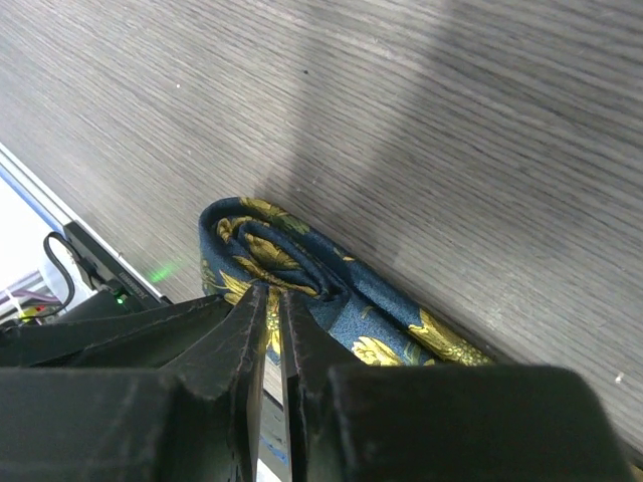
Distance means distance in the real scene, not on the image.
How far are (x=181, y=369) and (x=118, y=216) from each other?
246mm

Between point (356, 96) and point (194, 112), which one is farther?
point (194, 112)

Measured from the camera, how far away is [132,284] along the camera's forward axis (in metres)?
0.331

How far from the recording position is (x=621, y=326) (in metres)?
0.110

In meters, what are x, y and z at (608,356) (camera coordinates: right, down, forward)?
(0.072, 0.029, 0.116)

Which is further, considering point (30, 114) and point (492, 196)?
point (30, 114)

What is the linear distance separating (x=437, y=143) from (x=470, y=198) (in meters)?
0.017

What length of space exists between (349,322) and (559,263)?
2.82 inches

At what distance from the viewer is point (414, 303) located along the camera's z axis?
14.6 centimetres

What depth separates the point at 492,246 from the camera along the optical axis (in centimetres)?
12.0

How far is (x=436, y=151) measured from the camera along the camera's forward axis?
11.6cm

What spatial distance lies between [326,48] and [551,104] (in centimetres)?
5.9

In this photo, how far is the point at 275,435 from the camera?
30.2cm

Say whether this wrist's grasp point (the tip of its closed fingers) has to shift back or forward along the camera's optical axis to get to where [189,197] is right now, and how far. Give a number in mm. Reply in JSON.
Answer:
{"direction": "forward", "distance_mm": 64}

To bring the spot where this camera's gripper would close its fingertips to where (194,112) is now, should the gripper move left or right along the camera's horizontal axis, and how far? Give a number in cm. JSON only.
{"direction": "left", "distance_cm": 3.4}

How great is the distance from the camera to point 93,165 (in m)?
0.271

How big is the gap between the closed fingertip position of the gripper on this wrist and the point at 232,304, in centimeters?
2.5

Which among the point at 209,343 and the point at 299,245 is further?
the point at 299,245

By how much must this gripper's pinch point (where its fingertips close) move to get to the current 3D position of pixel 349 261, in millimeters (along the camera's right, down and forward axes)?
(27, -13, 6)

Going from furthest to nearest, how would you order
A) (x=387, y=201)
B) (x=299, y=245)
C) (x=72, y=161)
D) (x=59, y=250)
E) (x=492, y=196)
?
1. (x=59, y=250)
2. (x=72, y=161)
3. (x=299, y=245)
4. (x=387, y=201)
5. (x=492, y=196)

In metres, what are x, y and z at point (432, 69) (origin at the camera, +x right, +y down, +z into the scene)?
(0.026, -0.041, 0.106)

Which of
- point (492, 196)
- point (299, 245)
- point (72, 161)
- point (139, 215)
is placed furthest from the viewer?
point (72, 161)

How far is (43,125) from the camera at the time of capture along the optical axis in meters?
0.294

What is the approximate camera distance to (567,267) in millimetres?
110

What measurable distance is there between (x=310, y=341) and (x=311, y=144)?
0.234 ft

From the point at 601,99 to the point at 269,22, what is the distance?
0.088m

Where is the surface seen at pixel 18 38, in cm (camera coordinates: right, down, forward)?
(-18.4, -12.3, 24.6)
